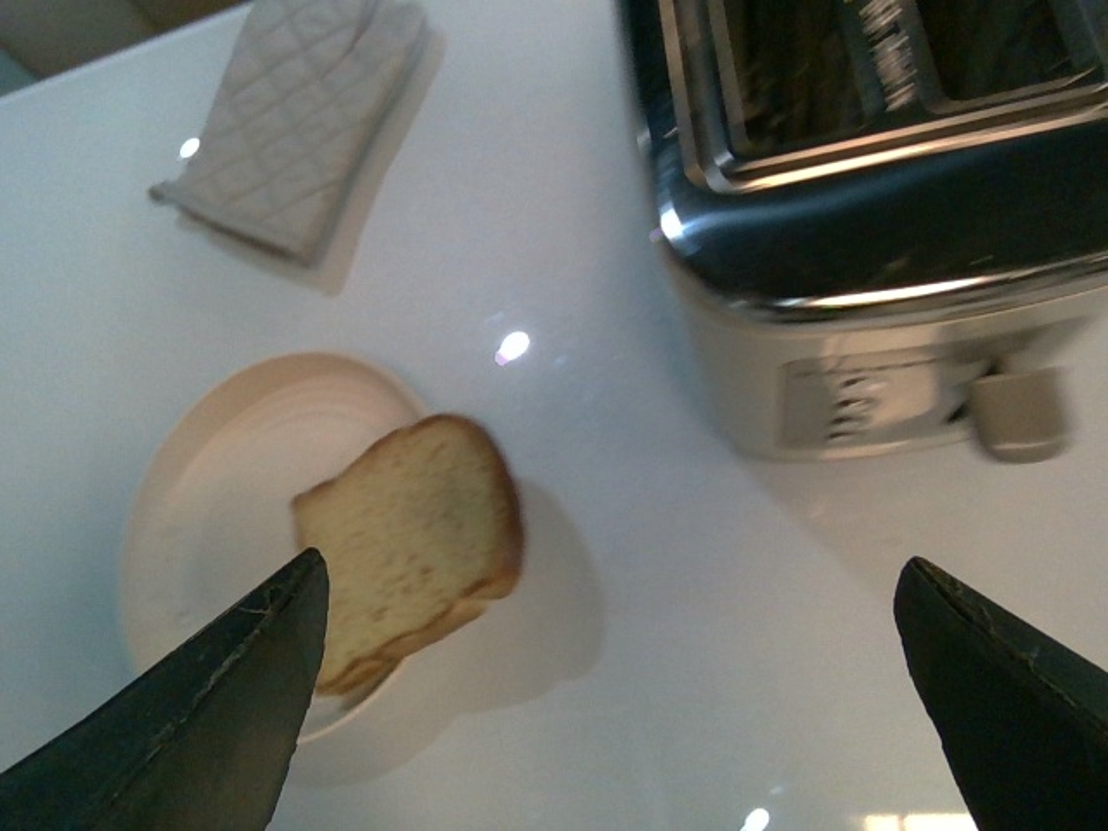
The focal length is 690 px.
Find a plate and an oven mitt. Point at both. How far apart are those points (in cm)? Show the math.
Plate: at (286, 423), depth ≈ 43.8 cm
Oven mitt: at (317, 70), depth ≈ 51.5 cm
Gap across the image ≈ 26.6 cm
Depth gap = 51.5 - 43.8 = 7.7 cm
Total distance = √(gap across the image² + depth gap²) = √(26.6² + 7.7²) = 27.7 cm
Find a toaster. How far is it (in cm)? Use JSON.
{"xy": [878, 172], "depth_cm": 18.3}
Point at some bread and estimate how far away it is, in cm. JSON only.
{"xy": [418, 527], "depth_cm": 33.9}
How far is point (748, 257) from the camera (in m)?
0.188
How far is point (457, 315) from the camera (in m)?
0.444
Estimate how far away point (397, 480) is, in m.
0.355
